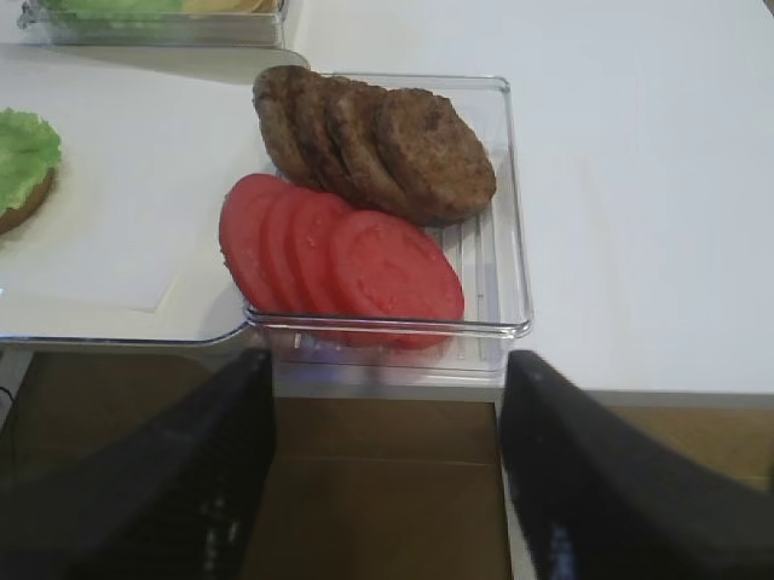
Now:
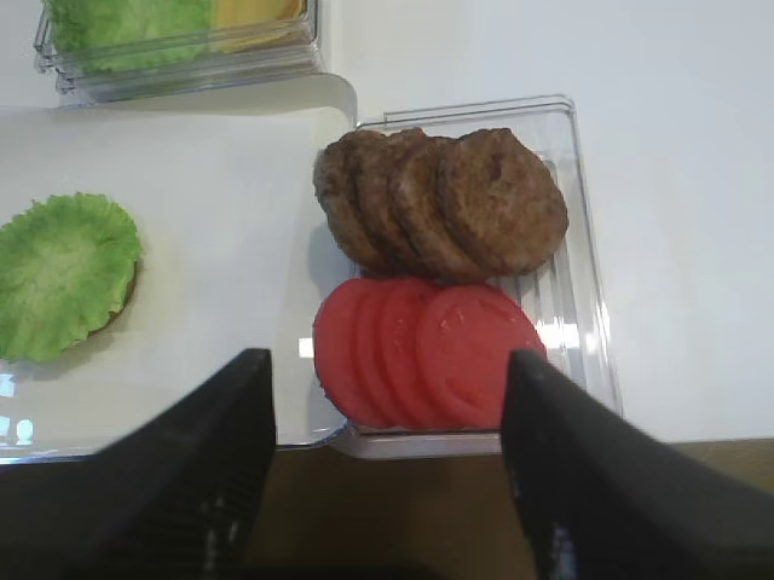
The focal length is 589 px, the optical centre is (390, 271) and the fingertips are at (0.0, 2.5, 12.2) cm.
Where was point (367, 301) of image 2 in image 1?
[284, 197]
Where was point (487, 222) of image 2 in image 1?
[419, 155]
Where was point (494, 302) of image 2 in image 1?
[416, 238]
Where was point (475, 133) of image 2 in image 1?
[417, 89]
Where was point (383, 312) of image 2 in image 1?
[301, 210]
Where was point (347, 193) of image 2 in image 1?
[285, 105]
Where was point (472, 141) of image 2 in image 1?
[412, 92]
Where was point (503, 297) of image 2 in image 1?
[426, 238]
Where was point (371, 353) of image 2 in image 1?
[282, 238]
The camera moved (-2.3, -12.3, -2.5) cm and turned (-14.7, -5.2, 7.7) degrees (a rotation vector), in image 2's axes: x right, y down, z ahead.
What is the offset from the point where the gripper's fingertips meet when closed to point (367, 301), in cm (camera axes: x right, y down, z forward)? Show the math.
In image 1: (284, 197)
Lens distortion: small
With the camera's turn undone = (284, 197) rotated by (14.7, 5.2, -7.7) degrees = (314, 50)
Parallax in y = 50 − 301 = -251 px
Pixels from centre = 50 − 271 = -221 px
Depth = (focal length × move down − pixels from centre × move ahead) / parallax = (589 × (-12.3) − (-221) × (-2.5)) / (-251) = (-7244.7 − 552.5) / (-251) = -7797.2 / (-251) = 31.1 cm
Right of the camera = (x − centre x) × depth / focal length = (367 − 390) × 31.1 / 589 = -1.2 cm
Down from the camera = (y − centre y) × depth / focal length = (301 − 271) × 31.1 / 589 = 1.6 cm
Offset = (right, down, depth) − fingertips = (-1.2, 1.6, 31.1) − (0.0, 2.5, 12.2) = (-1.2, -0.9, 18.9) cm
Would closing now pinch that exact spot? no
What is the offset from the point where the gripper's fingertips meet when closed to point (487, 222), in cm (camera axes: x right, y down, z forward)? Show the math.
In image 1: (419, 155)
Lens distortion: small
With the camera's turn undone = (419, 155) rotated by (14.7, 5.2, -7.7) degrees = (450, -23)
Parallax in y = -23 − 222 = -245 px
Pixels from centre = -23 − 271 = -294 px
Depth = (focal length × move down − pixels from centre × move ahead) / parallax = (589 × (-12.3) − (-294) × (-2.5)) / (-245) = (-7244.7 − 735) / (-245) = -7979.7 / (-245) = 32.6 cm
Right of the camera = (x − centre x) × depth / focal length = (487 − 390) × 32.6 / 589 = 5.4 cm
Down from the camera = (y − centre y) × depth / focal length = (222 − 271) × 32.6 / 589 = -2.7 cm
Offset = (right, down, depth) − fingertips = (5.4, -2.7, 32.6) − (0.0, 2.5, 12.2) = (5.4, -5.2, 20.4) cm
Would closing now pinch that exact spot? no
